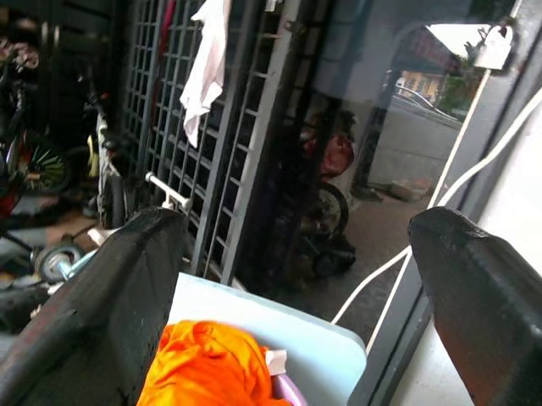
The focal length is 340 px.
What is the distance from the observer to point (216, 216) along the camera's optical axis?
1370mm

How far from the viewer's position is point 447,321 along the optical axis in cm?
8.2

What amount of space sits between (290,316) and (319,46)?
2.630 ft

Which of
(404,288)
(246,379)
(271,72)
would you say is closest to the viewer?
(246,379)

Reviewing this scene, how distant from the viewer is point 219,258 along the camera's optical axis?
136.1 centimetres

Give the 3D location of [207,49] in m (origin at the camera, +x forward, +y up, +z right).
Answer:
(1.137, 0.493, -0.207)

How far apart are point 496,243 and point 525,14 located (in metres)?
0.701

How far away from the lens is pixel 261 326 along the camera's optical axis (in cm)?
50.7

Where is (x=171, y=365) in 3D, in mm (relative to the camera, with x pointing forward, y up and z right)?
(396, -194, -114)

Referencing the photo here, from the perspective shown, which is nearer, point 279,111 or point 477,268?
point 477,268

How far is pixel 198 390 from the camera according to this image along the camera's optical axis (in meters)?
0.375

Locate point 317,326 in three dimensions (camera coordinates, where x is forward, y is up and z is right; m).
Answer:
(0.499, -0.187, 0.068)

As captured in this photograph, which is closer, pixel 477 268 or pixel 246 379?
pixel 477 268

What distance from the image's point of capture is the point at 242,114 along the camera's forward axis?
1.207m

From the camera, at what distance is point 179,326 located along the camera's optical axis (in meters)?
0.474

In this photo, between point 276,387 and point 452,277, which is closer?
point 452,277

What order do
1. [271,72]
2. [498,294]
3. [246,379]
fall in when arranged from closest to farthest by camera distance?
[498,294]
[246,379]
[271,72]

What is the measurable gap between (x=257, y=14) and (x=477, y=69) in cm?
67.7

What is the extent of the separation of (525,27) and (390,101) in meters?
0.341

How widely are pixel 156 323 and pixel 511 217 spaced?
0.740 metres

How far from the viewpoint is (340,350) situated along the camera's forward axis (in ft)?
1.623

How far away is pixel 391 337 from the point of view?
0.775 m

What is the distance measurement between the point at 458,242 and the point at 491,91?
0.676 metres
